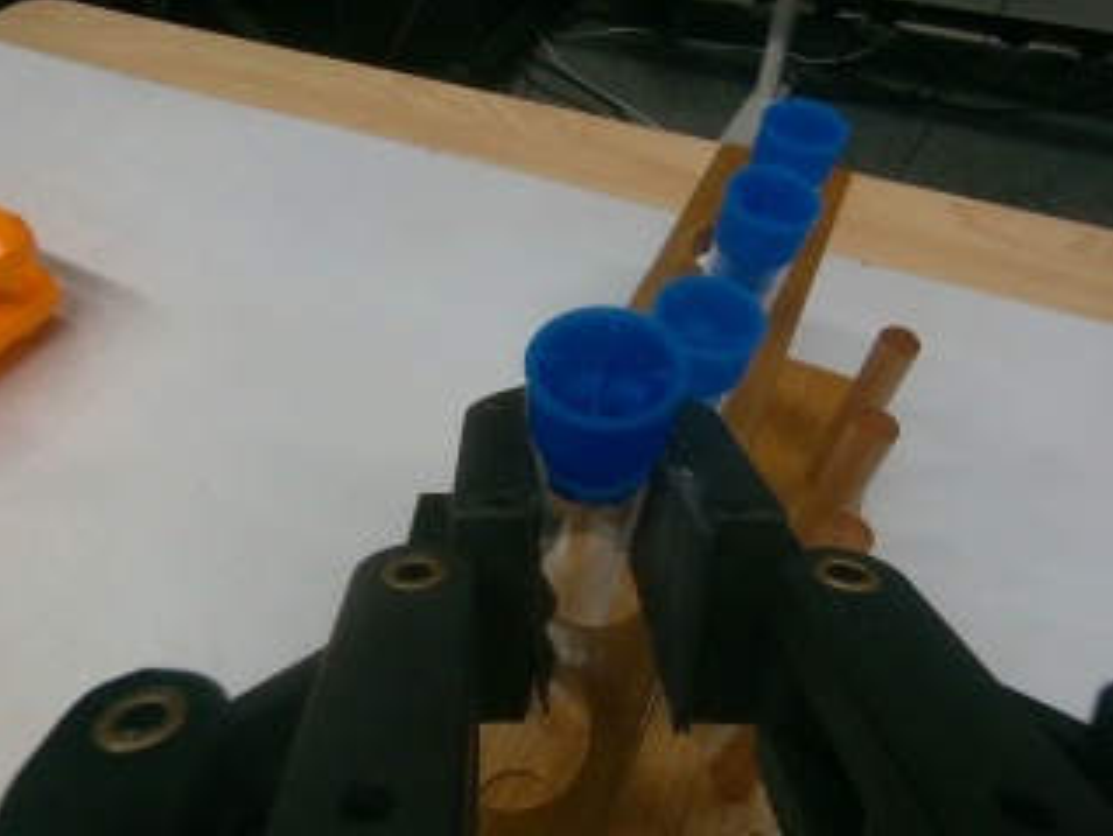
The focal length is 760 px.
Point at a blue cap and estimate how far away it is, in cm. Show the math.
Location: (607, 358)
Edge pixels: (607, 309), (607, 501)
Apparent size = 501 - 309 = 192 px
Physical size: about 1.9 cm
Distance = focal length * physical size / apparent size = 760 * 1.9 / 192 = 7.5 cm
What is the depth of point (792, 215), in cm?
13.2
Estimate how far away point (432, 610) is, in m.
0.063
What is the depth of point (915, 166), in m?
1.453
